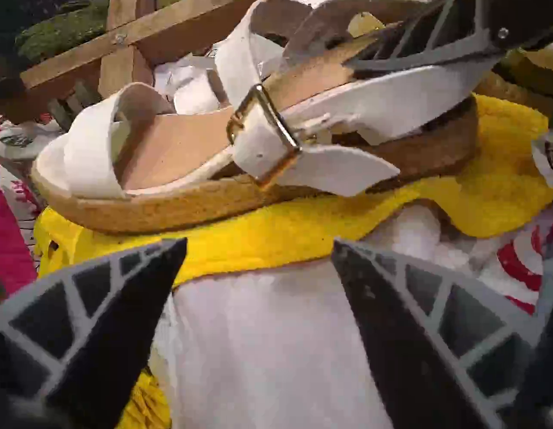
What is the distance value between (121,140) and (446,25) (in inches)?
7.16

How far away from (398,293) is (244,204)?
109 mm

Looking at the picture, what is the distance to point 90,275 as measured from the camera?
0.305 feet

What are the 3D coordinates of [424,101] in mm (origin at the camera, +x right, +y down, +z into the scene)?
(52, -38, 142)

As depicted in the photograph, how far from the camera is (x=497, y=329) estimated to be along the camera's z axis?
80 mm

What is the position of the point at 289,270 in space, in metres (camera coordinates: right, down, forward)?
(0.006, 0.023, 0.175)

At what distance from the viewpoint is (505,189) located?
0.179 m

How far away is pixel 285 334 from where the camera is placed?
15.4 centimetres

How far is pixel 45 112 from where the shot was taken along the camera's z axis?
1.419 feet

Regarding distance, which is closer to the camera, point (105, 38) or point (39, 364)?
point (39, 364)

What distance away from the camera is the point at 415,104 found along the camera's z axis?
5.66 inches

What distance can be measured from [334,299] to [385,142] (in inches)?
2.47

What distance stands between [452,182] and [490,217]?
0.81 inches

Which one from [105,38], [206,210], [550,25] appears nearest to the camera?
[550,25]

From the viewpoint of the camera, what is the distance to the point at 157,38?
37.8 cm

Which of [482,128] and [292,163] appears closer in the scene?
[292,163]

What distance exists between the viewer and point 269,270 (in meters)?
0.175

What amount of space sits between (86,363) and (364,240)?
122mm

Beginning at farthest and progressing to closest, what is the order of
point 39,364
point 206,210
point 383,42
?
point 206,210, point 383,42, point 39,364

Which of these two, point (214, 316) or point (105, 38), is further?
point (105, 38)

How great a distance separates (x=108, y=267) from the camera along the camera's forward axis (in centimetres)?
9.7

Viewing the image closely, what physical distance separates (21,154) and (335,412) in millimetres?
430

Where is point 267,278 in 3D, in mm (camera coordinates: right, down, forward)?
(-3, 26, 173)
